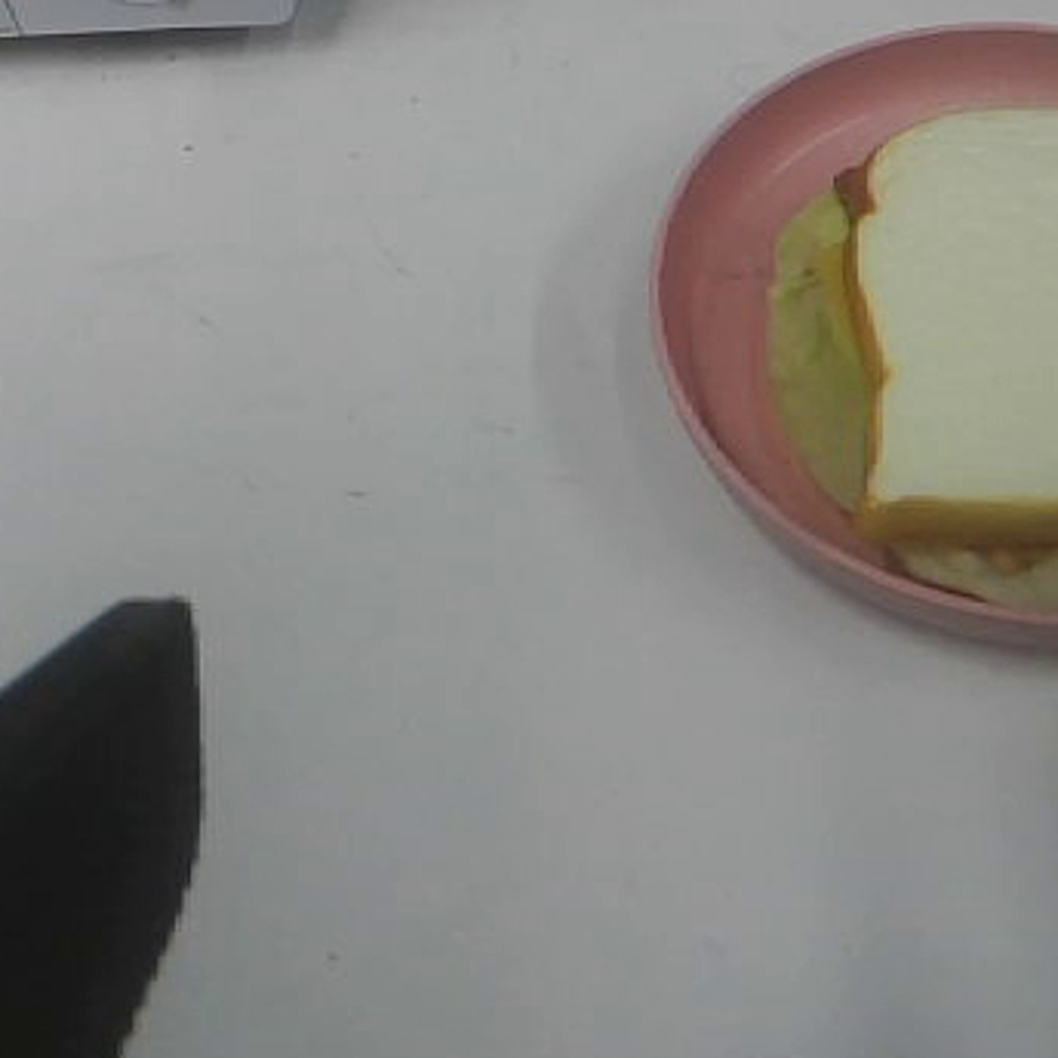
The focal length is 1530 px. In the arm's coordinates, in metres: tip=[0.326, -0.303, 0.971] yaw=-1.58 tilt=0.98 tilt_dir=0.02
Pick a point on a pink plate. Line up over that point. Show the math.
Pink plate: at (721, 229)
Where the gripper would land: below the image
Gap right in the image ≈ 0.021 m
Gap up in the image ≈ 0.235 m
Image right, in the arm's axes = (cos(yaw), sin(yaw)) = (cos(-1.58), sin(-1.58)) = (-0.009, -1.000)
Image up, in the arm's axes = (-sin(yaw), cos(yaw)) = (1.000, -0.009)
Move = gap right * image right + gap up * image up = 0.021 * (-0.009, -1.000) + 0.235 * (1.000, -0.009) = (0.235, -0.023) m
Goal = tip + move = (0.326, -0.303) + (0.235, -0.023) = (0.561, -0.326) m
Distance to move = sqrt(0.235^2 + (-0.023)^2) = 0.236 m
Lined up before the move (within 0.02 m)? 0.236 >= 0.02, so no
